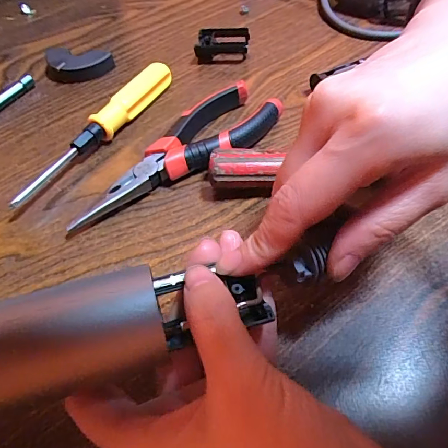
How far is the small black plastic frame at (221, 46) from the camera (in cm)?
33.4
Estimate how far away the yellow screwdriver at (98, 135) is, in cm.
27.6
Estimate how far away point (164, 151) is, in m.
0.245
